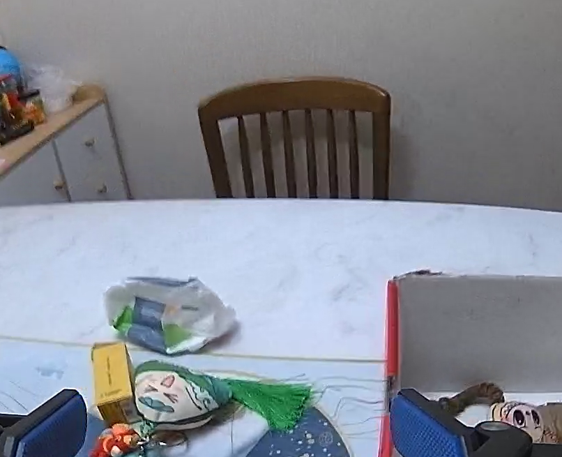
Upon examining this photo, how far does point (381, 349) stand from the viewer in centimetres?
44.3

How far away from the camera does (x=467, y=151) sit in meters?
1.311

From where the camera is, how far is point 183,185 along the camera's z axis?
1.470m

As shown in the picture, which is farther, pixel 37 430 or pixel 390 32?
pixel 390 32

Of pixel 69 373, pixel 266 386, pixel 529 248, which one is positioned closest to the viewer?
pixel 266 386

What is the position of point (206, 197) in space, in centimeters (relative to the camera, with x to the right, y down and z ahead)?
(-21.2, -9.0, 147.7)

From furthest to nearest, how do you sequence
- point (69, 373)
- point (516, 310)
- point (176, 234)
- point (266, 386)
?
point (176, 234)
point (69, 373)
point (266, 386)
point (516, 310)

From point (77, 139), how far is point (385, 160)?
2.440 feet

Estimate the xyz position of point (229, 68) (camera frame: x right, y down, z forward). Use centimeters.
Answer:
(-12.6, -40.9, 129.1)

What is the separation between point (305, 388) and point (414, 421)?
305mm

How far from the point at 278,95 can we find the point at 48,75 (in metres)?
0.607

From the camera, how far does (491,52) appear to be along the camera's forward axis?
3.862 ft

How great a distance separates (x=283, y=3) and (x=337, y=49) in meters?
0.175

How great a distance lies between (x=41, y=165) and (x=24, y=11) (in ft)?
1.812

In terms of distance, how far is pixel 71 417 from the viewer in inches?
4.09

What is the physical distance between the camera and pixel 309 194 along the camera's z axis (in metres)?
1.312

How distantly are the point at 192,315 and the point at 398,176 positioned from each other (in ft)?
3.361

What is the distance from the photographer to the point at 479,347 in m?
0.362

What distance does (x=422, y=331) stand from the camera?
363mm

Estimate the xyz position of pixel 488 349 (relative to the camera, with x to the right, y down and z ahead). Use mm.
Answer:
(156, 87, 362)

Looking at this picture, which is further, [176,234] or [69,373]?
[176,234]

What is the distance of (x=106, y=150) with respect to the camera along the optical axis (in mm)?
1357

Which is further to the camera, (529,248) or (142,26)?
(142,26)
